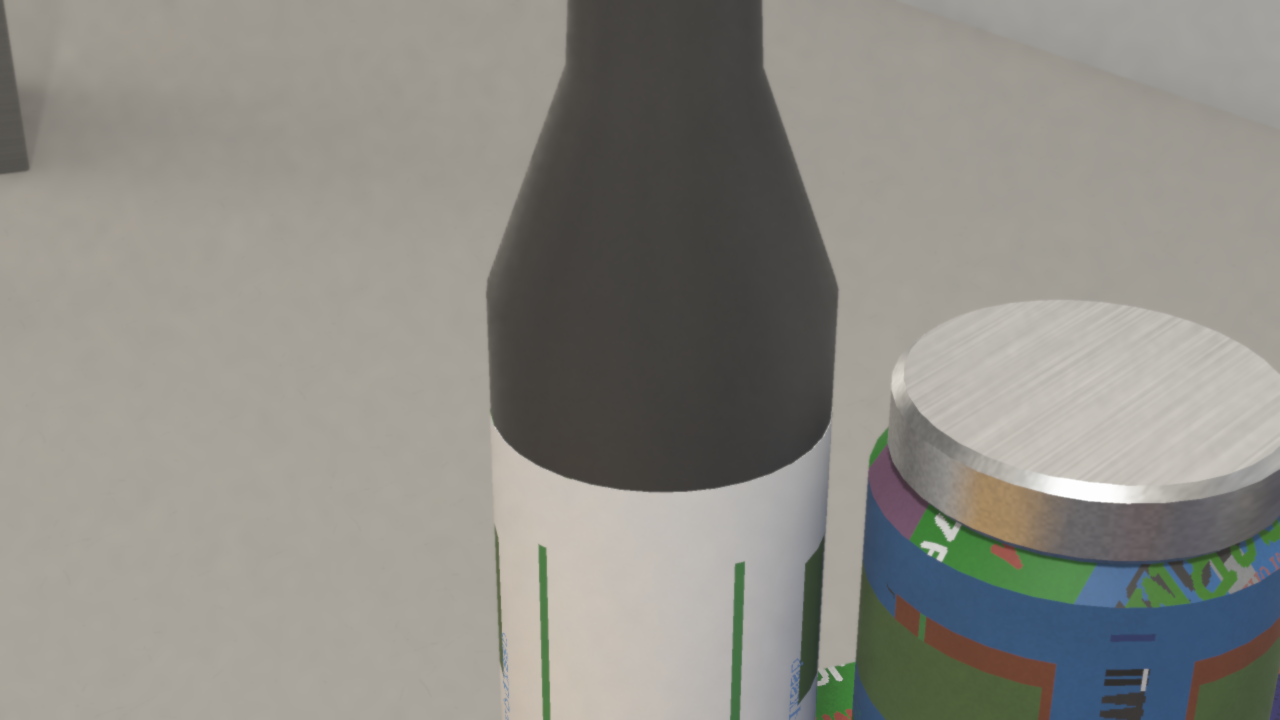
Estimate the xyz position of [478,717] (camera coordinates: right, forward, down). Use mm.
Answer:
(-148, 1805, 328)

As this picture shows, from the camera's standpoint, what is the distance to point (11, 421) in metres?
2.282

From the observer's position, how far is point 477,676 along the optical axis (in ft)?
6.099

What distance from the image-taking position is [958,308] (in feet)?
8.355

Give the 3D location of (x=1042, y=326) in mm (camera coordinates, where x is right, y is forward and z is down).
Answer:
(74, 362, -6)

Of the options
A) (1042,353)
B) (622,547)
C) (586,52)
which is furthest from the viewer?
(1042,353)

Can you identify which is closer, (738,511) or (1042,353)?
(738,511)

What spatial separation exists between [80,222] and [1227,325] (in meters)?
1.570

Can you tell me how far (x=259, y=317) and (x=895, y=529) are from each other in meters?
2.246

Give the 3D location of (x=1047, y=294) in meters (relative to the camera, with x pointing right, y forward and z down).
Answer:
(0.535, 2.583, -0.086)

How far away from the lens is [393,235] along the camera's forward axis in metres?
2.743

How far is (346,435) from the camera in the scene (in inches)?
88.81

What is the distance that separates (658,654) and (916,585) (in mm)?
46

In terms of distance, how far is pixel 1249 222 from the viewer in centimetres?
278.9

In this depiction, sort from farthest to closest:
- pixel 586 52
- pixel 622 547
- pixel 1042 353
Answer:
pixel 1042 353
pixel 622 547
pixel 586 52

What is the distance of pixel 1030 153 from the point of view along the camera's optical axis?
9.892 feet

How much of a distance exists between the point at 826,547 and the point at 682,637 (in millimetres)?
1737

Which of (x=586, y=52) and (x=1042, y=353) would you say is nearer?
(x=586, y=52)

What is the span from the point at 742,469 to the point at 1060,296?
2322 mm

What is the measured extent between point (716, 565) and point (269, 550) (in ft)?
5.813

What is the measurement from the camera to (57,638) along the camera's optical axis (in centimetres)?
191.0

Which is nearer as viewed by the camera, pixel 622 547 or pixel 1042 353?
pixel 622 547

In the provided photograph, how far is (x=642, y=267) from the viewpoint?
12.08 inches
